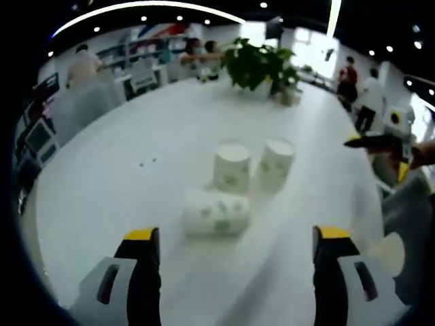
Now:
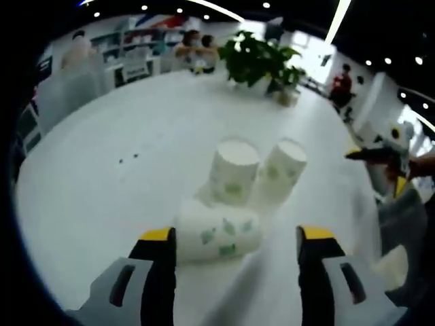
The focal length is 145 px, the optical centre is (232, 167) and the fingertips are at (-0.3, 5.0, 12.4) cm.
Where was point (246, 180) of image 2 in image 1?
[239, 173]
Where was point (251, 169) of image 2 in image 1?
[241, 164]
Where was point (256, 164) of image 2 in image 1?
[247, 159]
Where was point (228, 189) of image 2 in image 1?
[227, 181]
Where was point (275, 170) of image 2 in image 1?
[266, 164]
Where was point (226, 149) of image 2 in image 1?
[224, 149]
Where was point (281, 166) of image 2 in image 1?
[271, 161]
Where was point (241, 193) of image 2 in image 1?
[238, 184]
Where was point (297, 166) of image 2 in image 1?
[285, 159]
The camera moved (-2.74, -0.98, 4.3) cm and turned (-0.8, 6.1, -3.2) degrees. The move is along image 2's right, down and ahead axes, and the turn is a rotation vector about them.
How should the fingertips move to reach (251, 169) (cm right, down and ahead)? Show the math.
In image 1: (241, 164)
Lens distortion: small
Corrected for the turn = (241, 164) rotated by (0.8, -6.1, 3.2) degrees = (226, 162)
Shift in x = 226 - 251 = -25 px
Pixels from centre = 226 - 232 = -6 px
Depth = (focal length * move right - pixels from centre * move ahead) / shift = (145 * (-2.74) - (-6) * 4.3) / (-25) = (-397.3 - (-25.8)) / (-25) = -371.5 / (-25) = 14.9 cm
Right of the camera = (x - centre x) * depth / focal length = (251 - 232) * 14.9 / 145 = 2.0 cm
Down from the camera = (y - centre y) * depth / focal length = (169 - 167) * 14.9 / 145 = 0.2 cm
From the fingertips = (right, down, depth) - fingertips = (2.0, 0.2, 14.9) - (-0.3, 5.0, 12.4) = (2.3, -4.8, 2.5) cm
Between the fingers? no
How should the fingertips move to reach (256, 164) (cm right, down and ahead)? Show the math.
In image 1: (247, 159)
Lens distortion: small
Corrected for the turn = (247, 159) rotated by (0.8, -6.1, 3.2) degrees = (232, 157)
Shift in x = 232 - 256 = -24 px
Pixels from centre = 232 - 232 = 0 px
Depth = (focal length * move right - pixels from centre * move ahead) / shift = (145 * (-2.74) - 0 * 4.3) / (-24) = (-397.3 - 0) / (-24) = -397.3 / (-24) = 16.6 cm
Right of the camera = (x - centre x) * depth / focal length = (256 - 232) * 16.6 / 145 = 2.7 cm
Down from the camera = (y - centre y) * depth / focal length = (164 - 167) * 16.6 / 145 = -0.3 cm
From the fingertips = (right, down, depth) - fingertips = (2.7, -0.3, 16.6) - (-0.3, 5.0, 12.4) = (3.0, -5.3, 4.2) cm
Between the fingers? no
